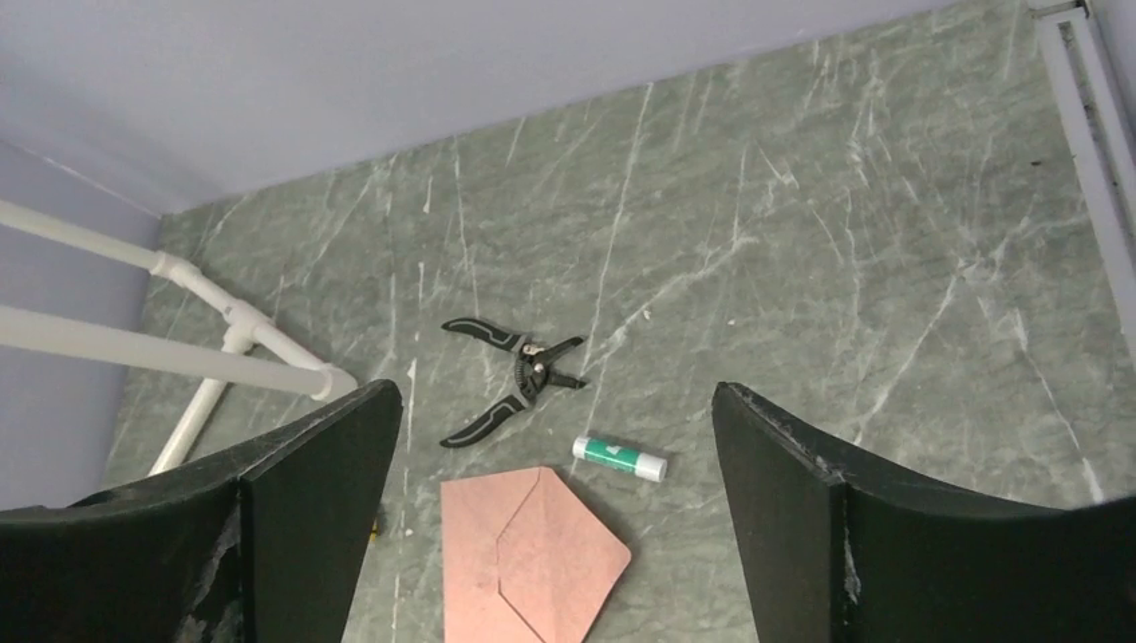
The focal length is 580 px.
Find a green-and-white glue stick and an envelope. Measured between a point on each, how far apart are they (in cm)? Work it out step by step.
Green-and-white glue stick: at (628, 461), depth: about 48.8 cm
Envelope: at (533, 559), depth: about 51.4 cm
Offset across the image: about 12.4 cm
Depth offset = 51.4 - 48.8 = 2.6 cm
Straight-line distance = sqrt(offset across the image^2 + depth offset^2) = sqrt(12.4^2 + 2.6^2) = 12.7 cm
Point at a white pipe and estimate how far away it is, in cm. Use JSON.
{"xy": [198, 409], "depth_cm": 70.9}
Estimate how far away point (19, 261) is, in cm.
74.4
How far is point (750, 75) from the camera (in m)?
0.566
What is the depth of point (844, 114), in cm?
51.9
